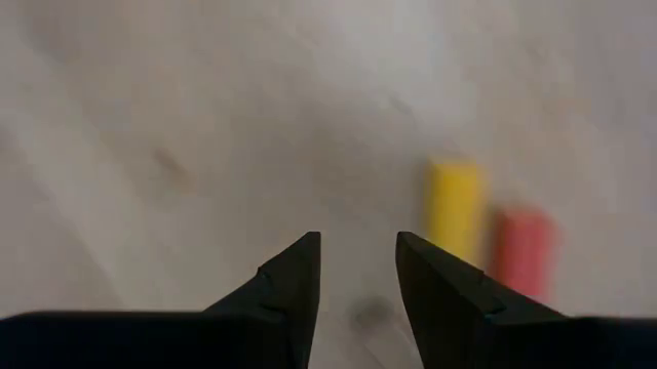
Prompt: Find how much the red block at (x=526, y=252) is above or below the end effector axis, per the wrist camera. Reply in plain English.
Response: In the gripper frame, the vertical correction needed to align with the red block at (x=526, y=252) is 41 mm down.

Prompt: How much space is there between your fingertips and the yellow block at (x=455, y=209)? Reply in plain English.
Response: The Euclidean distance from the gripper fingertips to the yellow block at (x=455, y=209) is 84 mm.

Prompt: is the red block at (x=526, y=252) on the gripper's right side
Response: yes

